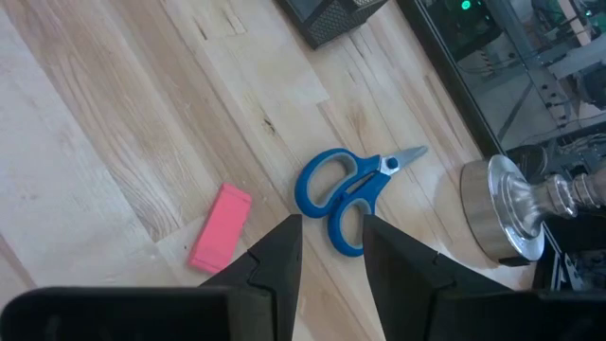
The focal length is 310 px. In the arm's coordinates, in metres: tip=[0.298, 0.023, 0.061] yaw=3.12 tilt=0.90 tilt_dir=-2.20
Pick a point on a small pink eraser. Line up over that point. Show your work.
Small pink eraser: at (213, 249)
Where the gripper would land: (240, 244)
Gap right in the image ~ -0.015 m
Gap up in the image ~ -0.004 m
Image right, in the arm's axes = (cos(yaw), sin(yaw)) = (cos(3.12), sin(3.12)) = (-1.000, 0.022)
Image up, in the arm's axes = (-sin(yaw), cos(yaw)) = (-0.022, -1.000)
Move = gap right * image right + gap up * image up = -0.015 * (-1.000, 0.022) + (-0.004) * (-0.022, -1.000) = (0.015, 0.004) m
New position = tip + move = (0.298, 0.023) + (0.015, 0.004) = (0.313, 0.027) m
Length of the move = sqrt(0.015**2 + 0.004**2) = 0.016 m
Lined up already (within 0.02 m)? 0.016 < 0.02, so yes
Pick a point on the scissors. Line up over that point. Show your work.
Scissors: at (377, 167)
Where the gripper would land: (240, 244)
Gap right in the image ~ 0.118 m
Gap up in the image ~ 0.071 m
Image right, in the arm's axes = (cos(yaw), sin(yaw)) = (cos(3.12), sin(3.12)) = (-1.000, 0.022)
Image up, in the arm's axes = (-sin(yaw), cos(yaw)) = (-0.022, -1.000)
Move = gap right * image right + gap up * image up = 0.118 * (-1.000, 0.022) + 0.071 * (-0.022, -1.000) = (-0.120, -0.068) m
New position = tip + move = (0.298, 0.023) + (-0.120, -0.068) = (0.178, -0.045) m
Length of the move = sqrt((-0.120)**2 + (-0.068)**2) = 0.138 m
Lined up already (within 0.02 m)? 0.138 >= 0.02, so no
